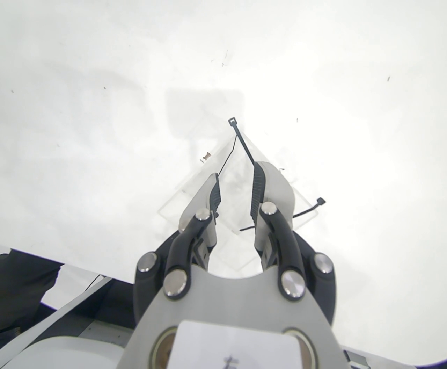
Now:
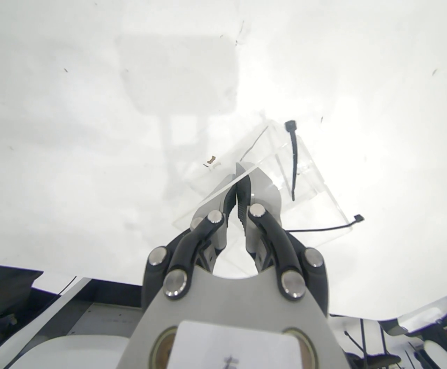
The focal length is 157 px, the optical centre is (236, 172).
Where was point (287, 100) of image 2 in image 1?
[266, 104]
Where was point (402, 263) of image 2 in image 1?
[415, 278]
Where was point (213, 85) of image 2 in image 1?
[207, 95]
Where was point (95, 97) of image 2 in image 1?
[121, 106]
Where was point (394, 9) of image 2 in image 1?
[341, 34]
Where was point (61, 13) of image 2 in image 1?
[105, 51]
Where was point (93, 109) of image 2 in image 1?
[119, 115]
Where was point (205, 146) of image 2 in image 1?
[201, 143]
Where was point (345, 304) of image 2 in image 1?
[359, 331]
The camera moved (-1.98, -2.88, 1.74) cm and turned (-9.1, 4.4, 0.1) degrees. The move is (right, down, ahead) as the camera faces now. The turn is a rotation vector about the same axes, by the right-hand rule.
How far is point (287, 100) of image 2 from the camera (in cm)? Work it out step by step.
In image 1: (266, 104)
Lens distortion: small
With the camera's turn undone = (266, 104) rotated by (9.1, -4.4, -0.1) degrees = (256, 73)
Parallax in x = 256 - 287 = -31 px
Pixels from centre = 256 - 236 = 20 px
Depth = (focal length · move right - pixels from centre · move ahead) / parallax = (157 · (-1.98) - 20 · 1.74) / (-31) = (-310.86 - 34.8) / (-31) = -345.66 / (-31) = 11.2 cm
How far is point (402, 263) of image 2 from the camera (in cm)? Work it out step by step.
In image 1: (415, 278)
Lens distortion: small
With the camera's turn undone = (415, 278) rotated by (9.1, -4.4, -0.1) degrees = (377, 239)
Parallax in x = 377 - 402 = -25 px
Pixels from centre = 377 - 236 = 141 px
Depth = (focal length · move right - pixels from centre · move ahead) / parallax = (157 · (-1.98) - 141 · 1.74) / (-25) = (-310.86 - 245.34) / (-25) = -556.2 / (-25) = 22.2 cm
